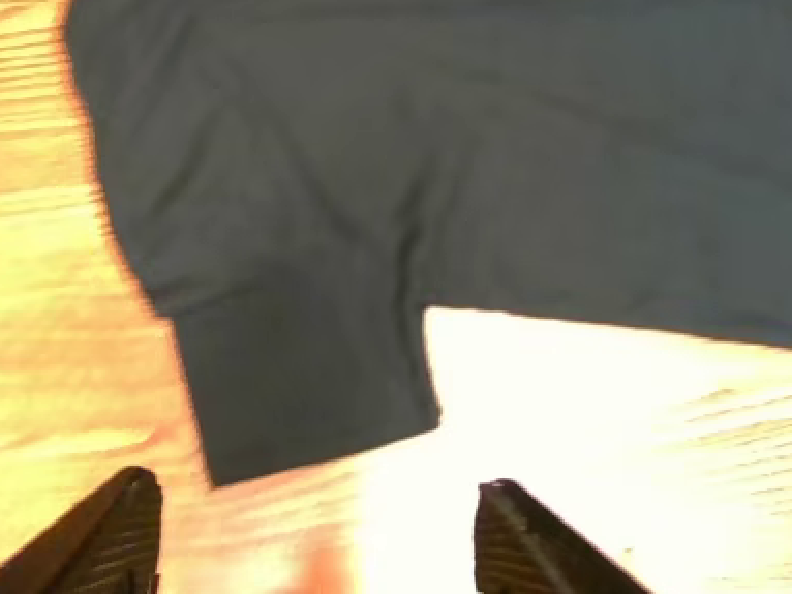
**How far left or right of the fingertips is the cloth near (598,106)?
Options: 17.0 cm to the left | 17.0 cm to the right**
17.0 cm to the right

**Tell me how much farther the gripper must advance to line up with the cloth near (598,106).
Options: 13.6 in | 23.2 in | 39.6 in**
13.6 in

